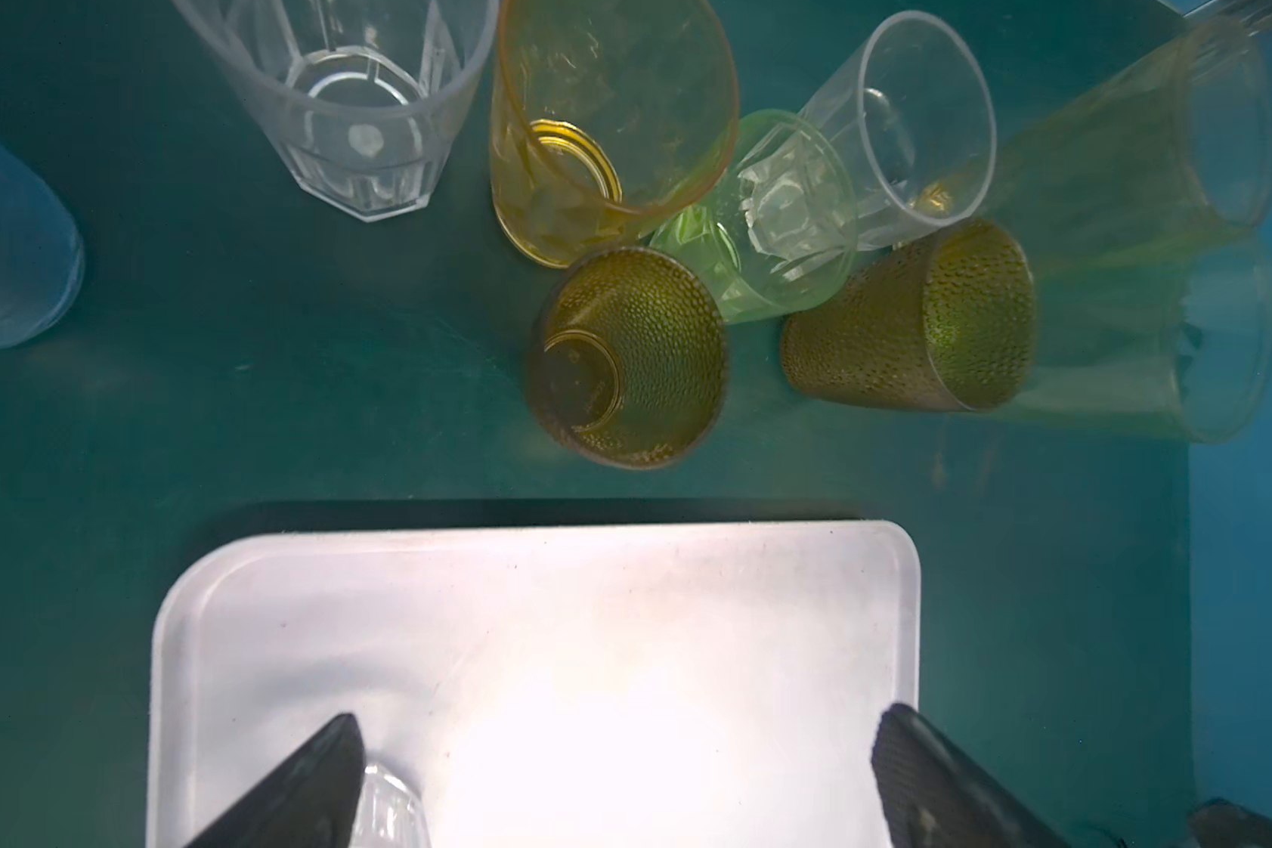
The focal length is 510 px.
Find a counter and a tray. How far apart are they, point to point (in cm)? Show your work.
Counter: pixel (217, 412), depth ≈ 19.3 cm
Tray: pixel (530, 608), depth ≈ 23.5 cm
Difference in the image plane ≈ 14.0 cm
Depth difference = 23.5 − 19.3 = 4.2 cm
Distance = √(difference in the image plane² + depth difference²) = √(14.0² + 4.2²) = 14.6 cm
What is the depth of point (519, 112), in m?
0.15
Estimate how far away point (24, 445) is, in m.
0.17
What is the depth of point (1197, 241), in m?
0.21
